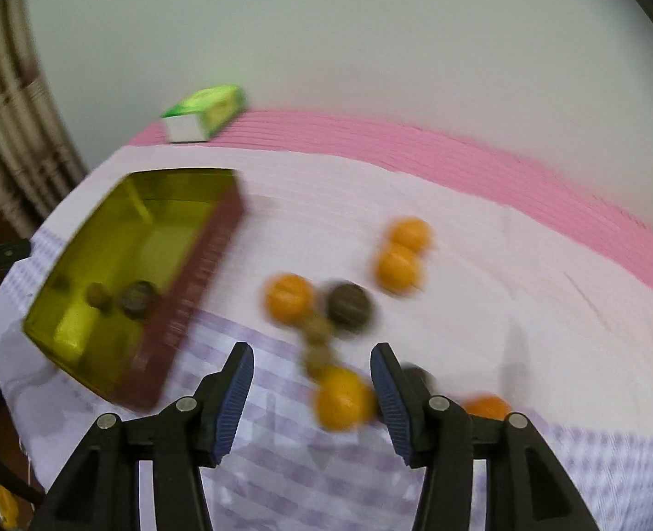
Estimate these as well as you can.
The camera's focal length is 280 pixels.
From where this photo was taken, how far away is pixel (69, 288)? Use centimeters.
It's about 21.3 centimeters away.

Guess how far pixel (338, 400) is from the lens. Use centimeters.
Somewhere near 14.7 centimeters.

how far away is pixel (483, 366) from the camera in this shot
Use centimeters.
Roughly 18.4 centimeters.

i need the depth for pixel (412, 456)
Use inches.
About 2.5 inches.

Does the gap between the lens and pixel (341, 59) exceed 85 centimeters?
no

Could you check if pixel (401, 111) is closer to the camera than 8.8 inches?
no

